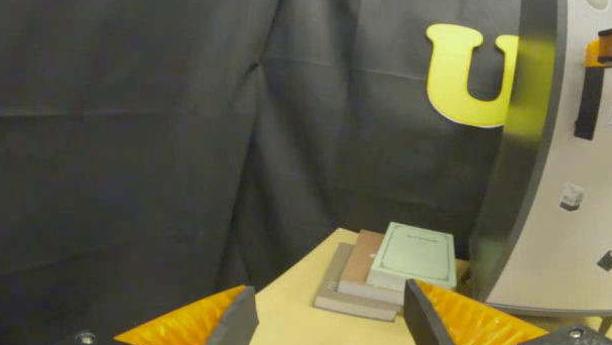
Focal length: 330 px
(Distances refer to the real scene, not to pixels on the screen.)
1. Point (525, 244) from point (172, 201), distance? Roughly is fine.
approx. 33 inches
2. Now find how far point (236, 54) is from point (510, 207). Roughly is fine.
approx. 33 inches
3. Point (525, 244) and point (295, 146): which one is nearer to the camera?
point (525, 244)
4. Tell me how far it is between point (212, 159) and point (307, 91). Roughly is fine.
approx. 14 inches
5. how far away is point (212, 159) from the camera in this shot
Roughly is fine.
approx. 37 inches
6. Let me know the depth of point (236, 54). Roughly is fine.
approx. 35 inches
